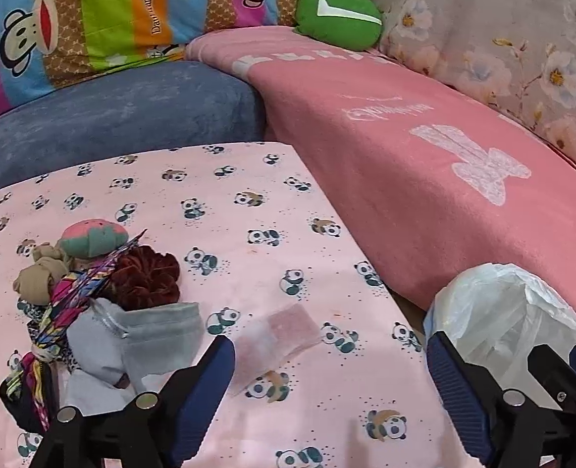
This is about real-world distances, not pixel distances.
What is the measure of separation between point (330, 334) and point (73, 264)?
26.6 cm

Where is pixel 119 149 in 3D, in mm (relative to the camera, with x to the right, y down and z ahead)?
(-349, -175, 557)

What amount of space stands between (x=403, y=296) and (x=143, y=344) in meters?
0.46

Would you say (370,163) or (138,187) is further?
(370,163)

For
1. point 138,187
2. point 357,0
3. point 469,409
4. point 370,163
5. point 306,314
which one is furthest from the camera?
point 357,0

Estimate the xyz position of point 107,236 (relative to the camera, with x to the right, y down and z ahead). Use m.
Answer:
(-0.170, -0.001, 0.257)

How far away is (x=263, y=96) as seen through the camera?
28.18 inches

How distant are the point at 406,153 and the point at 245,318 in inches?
14.29

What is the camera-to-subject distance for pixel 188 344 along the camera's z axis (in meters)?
0.23

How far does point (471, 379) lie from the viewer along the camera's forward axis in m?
0.07

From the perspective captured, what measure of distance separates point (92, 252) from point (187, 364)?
0.444ft

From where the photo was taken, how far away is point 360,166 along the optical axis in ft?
1.74

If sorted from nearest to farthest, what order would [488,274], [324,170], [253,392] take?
1. [253,392]
2. [488,274]
3. [324,170]

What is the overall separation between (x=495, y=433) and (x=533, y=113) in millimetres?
1086

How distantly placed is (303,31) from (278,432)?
1.29 m

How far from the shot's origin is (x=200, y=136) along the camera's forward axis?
690 mm

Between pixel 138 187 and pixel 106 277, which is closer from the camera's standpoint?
pixel 106 277

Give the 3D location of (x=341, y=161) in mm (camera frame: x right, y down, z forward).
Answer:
(98, -136, 566)

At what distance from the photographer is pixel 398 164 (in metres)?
0.47

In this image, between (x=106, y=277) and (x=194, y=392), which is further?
(x=106, y=277)

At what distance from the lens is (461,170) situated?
0.44 metres

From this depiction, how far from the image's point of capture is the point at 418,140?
0.49 metres

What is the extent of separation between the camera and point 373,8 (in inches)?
39.14
